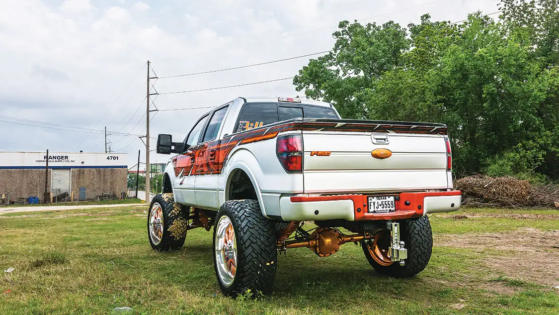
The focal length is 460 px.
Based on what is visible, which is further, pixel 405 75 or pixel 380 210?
pixel 405 75

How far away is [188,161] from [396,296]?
3.59m

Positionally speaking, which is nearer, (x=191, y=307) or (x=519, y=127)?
(x=191, y=307)

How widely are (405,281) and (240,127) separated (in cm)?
268

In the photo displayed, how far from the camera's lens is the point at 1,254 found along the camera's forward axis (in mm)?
7090

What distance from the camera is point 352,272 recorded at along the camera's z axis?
18.7 ft

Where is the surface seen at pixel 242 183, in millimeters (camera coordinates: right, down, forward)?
(-438, 309, 5371)

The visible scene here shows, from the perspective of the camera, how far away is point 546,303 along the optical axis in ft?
13.7

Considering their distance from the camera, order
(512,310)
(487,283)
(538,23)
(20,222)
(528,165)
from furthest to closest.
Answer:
(538,23) > (528,165) > (20,222) > (487,283) > (512,310)

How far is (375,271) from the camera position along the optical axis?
575 centimetres

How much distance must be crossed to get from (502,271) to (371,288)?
6.39 ft

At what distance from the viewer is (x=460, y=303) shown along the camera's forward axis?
429cm

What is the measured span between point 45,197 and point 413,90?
34200 millimetres

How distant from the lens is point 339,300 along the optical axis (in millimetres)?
4371

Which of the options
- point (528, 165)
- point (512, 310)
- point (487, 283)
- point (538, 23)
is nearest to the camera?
point (512, 310)

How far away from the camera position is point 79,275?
5.34 m

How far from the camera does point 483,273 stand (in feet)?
18.1

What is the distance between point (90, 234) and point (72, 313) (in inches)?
284

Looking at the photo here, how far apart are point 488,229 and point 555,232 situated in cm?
129

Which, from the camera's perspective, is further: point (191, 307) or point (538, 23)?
point (538, 23)

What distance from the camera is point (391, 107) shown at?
2492cm

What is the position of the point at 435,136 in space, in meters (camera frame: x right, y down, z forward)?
(1.59, -0.22, 4.66)

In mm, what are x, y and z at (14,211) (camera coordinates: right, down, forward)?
(-16187, 3280, 27938)
